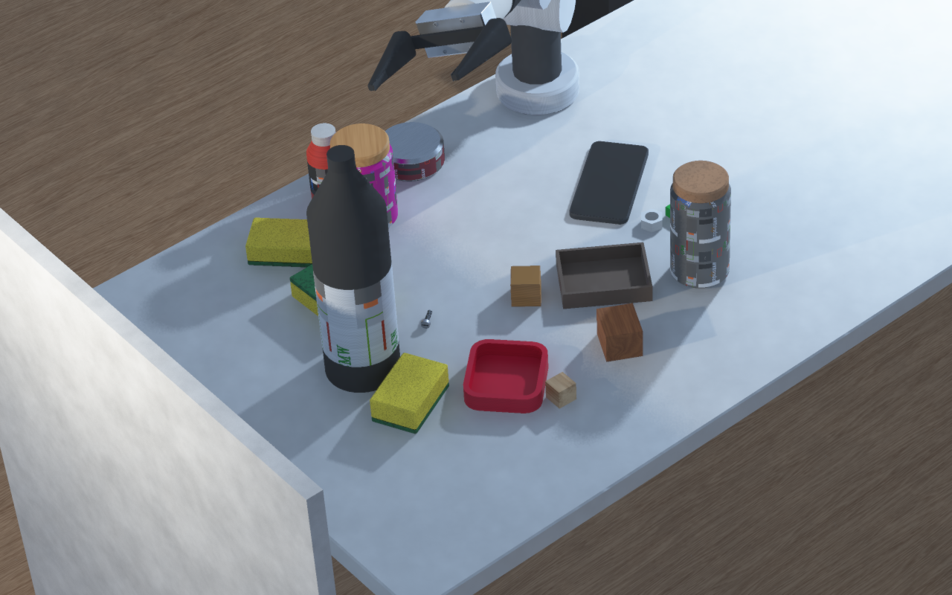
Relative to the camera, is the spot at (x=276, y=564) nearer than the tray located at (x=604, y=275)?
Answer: Yep
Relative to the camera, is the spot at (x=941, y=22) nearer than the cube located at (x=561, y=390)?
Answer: Nope
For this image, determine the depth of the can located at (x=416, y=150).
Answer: Approximately 3.2 m
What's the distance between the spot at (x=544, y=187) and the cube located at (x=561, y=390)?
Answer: Approximately 0.4 m
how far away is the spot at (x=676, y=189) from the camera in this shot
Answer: Approximately 2.9 m
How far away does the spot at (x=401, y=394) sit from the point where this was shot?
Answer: Approximately 2.8 m
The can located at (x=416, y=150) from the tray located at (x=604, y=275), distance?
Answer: Approximately 0.3 m
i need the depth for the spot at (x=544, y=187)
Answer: Approximately 3.2 m
